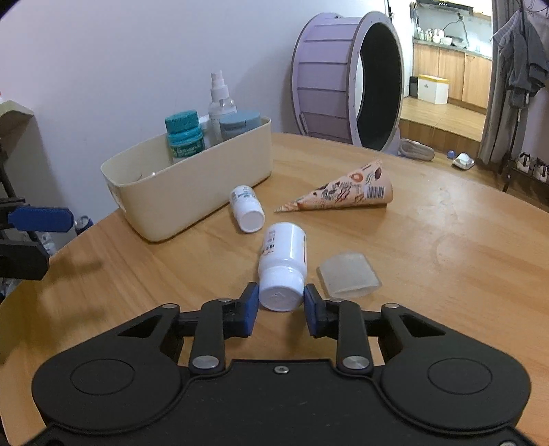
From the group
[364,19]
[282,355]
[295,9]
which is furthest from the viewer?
[295,9]

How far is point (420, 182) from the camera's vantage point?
0.285 m

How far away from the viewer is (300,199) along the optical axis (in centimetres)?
25.1

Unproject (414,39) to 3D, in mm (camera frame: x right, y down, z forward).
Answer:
(1682, -2389, 2251)

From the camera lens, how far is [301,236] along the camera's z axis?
18.6cm

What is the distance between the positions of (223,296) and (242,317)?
8.1cm

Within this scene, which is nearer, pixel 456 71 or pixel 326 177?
pixel 326 177

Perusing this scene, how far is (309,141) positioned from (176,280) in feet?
1.041

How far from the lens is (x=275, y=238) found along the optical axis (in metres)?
0.179

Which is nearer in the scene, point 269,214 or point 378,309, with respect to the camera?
point 378,309

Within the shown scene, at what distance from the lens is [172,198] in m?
0.215

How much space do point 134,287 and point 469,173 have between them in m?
1.844

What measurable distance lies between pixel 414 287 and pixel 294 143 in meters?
0.312

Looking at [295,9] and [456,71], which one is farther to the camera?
[456,71]

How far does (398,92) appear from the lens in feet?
4.289

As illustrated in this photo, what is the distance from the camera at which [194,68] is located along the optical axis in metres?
0.744

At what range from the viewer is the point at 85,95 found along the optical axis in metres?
0.505

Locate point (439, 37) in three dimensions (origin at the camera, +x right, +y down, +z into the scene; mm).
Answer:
(2004, -2412, 2091)

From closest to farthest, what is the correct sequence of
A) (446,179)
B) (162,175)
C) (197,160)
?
(162,175), (197,160), (446,179)

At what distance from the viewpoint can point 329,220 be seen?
240 mm

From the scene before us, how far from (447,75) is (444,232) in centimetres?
336.4

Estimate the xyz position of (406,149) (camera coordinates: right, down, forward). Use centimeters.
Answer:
(83.1, -52.1, 150.0)
